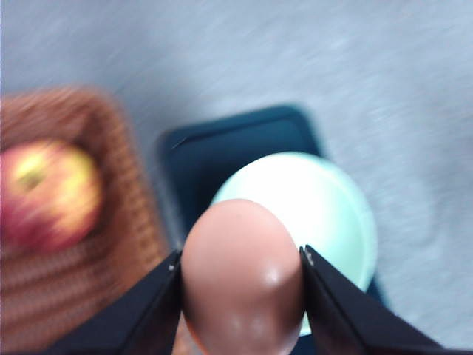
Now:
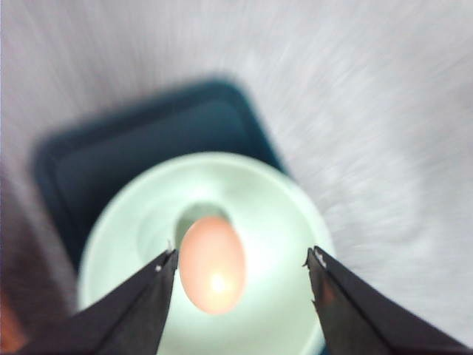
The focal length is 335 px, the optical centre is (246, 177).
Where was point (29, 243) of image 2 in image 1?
[156, 203]
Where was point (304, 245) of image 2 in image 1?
[352, 228]
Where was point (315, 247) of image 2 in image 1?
on the gripper
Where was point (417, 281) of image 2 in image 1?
[427, 277]
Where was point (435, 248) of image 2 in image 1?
[442, 255]
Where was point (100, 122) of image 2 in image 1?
[209, 126]
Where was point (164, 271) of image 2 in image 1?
on the gripper
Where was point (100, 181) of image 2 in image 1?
[206, 167]
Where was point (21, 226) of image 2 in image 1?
[151, 190]
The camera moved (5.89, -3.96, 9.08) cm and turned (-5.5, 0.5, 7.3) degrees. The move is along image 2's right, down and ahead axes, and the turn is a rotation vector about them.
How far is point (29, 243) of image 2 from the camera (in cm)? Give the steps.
In image 1: (156, 203)
Lens distortion: small
Corrected for the turn = (156, 203) rotated by (5.5, -0.5, -7.3) degrees = (155, 182)
Shift in x = 155 - 29 = 126 px
Pixels from centre = 155 - 246 = -91 px
Depth = (focal length · move right - pixels from centre · move ahead) / shift = (335 · 5.89 - (-91) · 9.08) / 126 = (1973.15 - (-826.28)) / 126 = 2799.43 / 126 = 22.2 cm
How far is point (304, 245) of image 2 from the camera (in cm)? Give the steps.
In image 1: (352, 228)
Lens distortion: small
Corrected for the turn = (352, 228) rotated by (5.5, -0.5, -7.3) degrees = (351, 182)
Shift in y = 182 - 245 = -63 px
Pixels from centre = 182 - 177 = 5 px
Depth = (focal length · move down - pixels from centre · move ahead) / shift = (335 · (-3.96) - 5 · 9.08) / (-63) = (-1326.6 - 45.4) / (-63) = -1372 / (-63) = 21.8 cm
